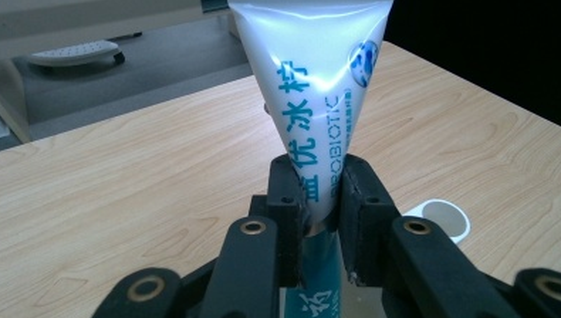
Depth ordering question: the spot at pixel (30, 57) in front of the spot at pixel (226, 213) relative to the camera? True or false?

False

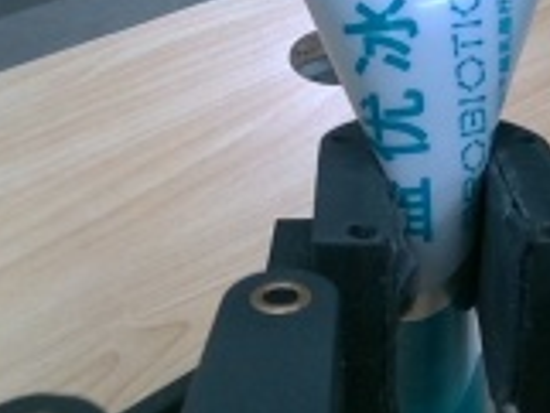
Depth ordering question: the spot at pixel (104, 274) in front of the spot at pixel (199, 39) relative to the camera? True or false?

True

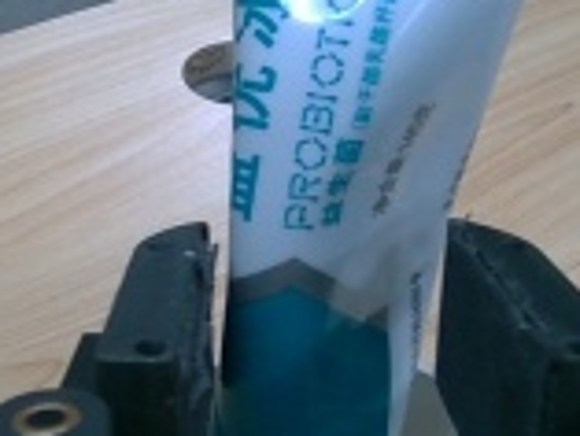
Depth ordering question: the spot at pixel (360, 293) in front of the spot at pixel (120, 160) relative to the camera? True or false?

True

